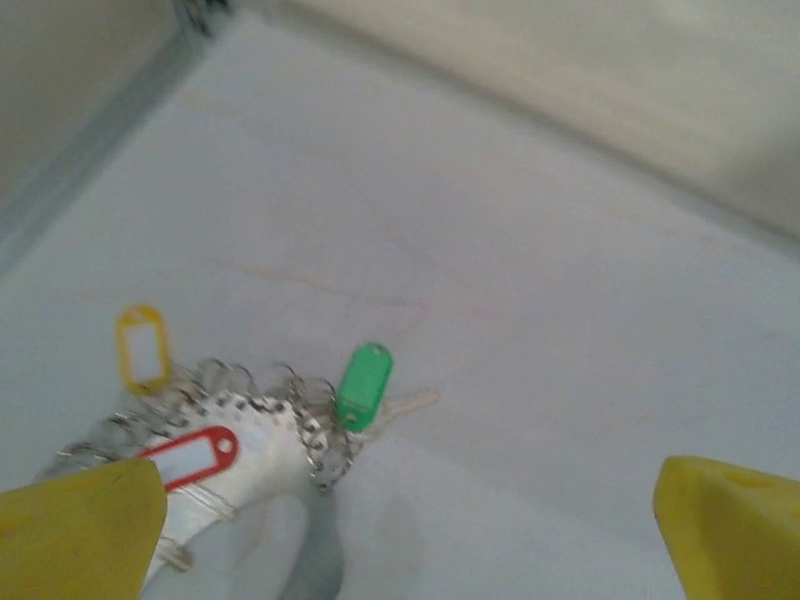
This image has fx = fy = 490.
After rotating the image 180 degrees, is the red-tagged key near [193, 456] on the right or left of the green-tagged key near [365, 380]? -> right
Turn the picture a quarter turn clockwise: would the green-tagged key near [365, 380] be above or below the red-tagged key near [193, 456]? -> below
